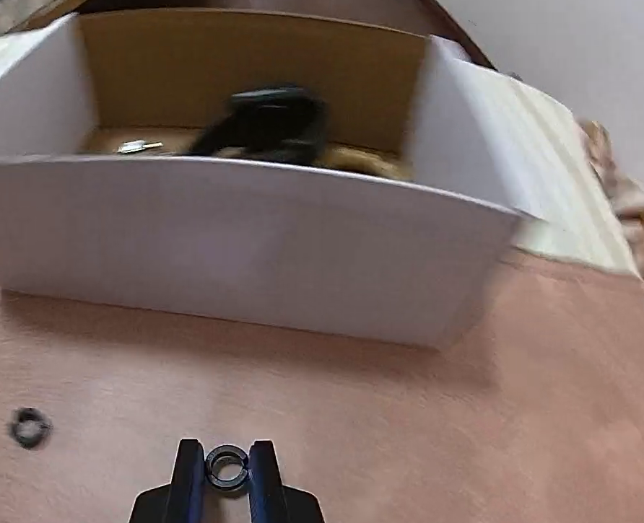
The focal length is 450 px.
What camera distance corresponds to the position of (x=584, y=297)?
0.654ft

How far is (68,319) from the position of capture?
5.71 inches

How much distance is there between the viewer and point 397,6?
190.6cm

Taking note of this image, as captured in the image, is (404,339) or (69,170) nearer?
(69,170)

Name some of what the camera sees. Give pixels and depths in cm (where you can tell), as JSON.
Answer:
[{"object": "open white cardboard box", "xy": [229, 233], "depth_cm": 12.0}, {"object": "small dark ring", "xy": [227, 465]}]

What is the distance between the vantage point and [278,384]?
144 millimetres

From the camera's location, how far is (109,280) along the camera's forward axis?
13.8 centimetres

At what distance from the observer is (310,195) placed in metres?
0.108

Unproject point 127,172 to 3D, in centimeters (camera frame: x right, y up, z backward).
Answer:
(-4.7, 2.4, -10.2)

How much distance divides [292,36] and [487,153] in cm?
10.5

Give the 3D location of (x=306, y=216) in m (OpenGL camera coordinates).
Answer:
(-0.004, 0.012, -0.114)

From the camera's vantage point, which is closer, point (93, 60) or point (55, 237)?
point (55, 237)

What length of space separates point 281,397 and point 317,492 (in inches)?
1.32

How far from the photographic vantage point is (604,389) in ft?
0.548

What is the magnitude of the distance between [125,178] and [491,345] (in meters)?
0.145

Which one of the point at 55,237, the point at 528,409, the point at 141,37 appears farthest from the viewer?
the point at 141,37

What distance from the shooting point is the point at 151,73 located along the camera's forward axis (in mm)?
198

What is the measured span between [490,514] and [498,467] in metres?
0.017
